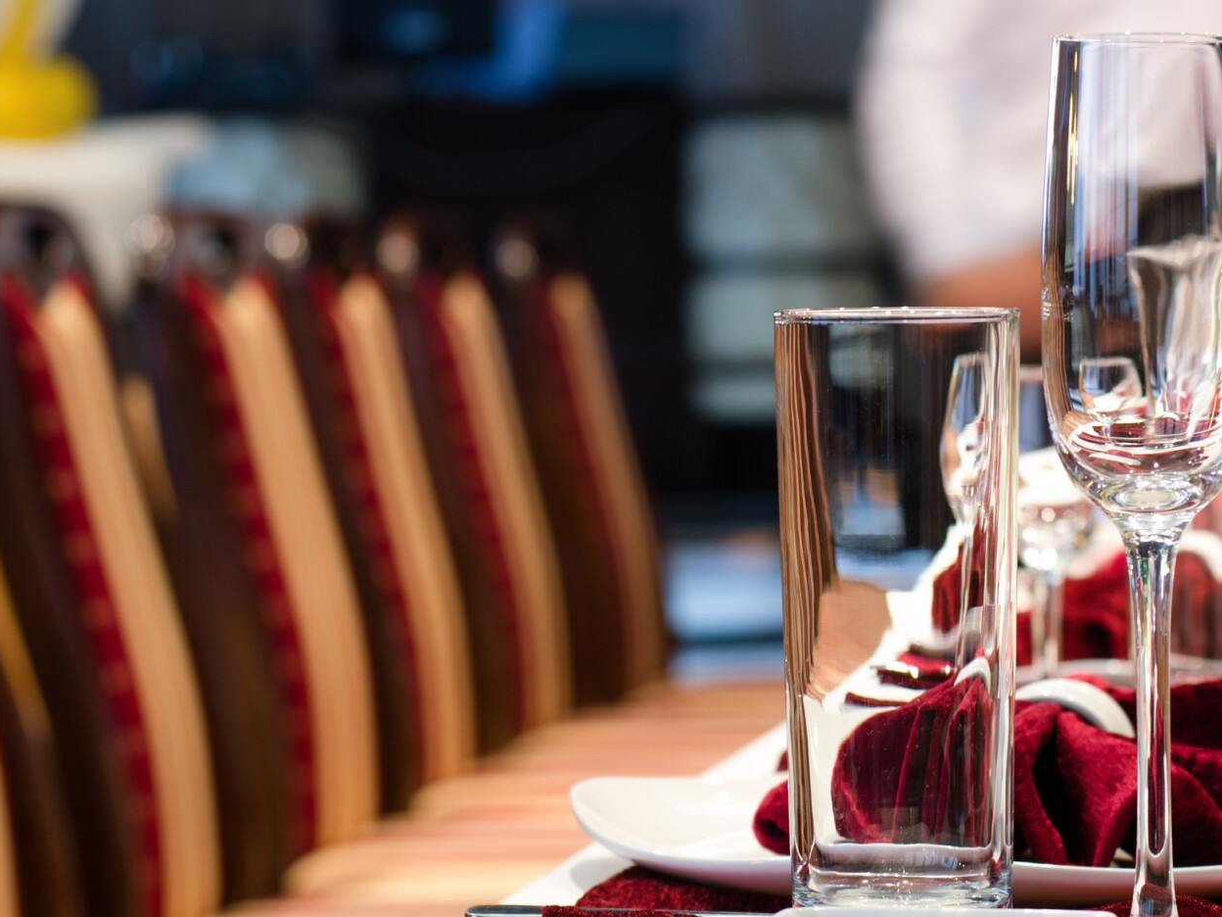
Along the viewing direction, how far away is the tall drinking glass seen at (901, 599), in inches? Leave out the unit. 32.5
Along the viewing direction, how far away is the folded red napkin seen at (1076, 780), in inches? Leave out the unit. 34.4
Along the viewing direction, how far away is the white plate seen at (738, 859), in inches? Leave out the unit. 33.9
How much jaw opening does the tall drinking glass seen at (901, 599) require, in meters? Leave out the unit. 0.059
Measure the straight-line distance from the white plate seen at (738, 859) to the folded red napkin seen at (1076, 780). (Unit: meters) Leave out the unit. 0.098
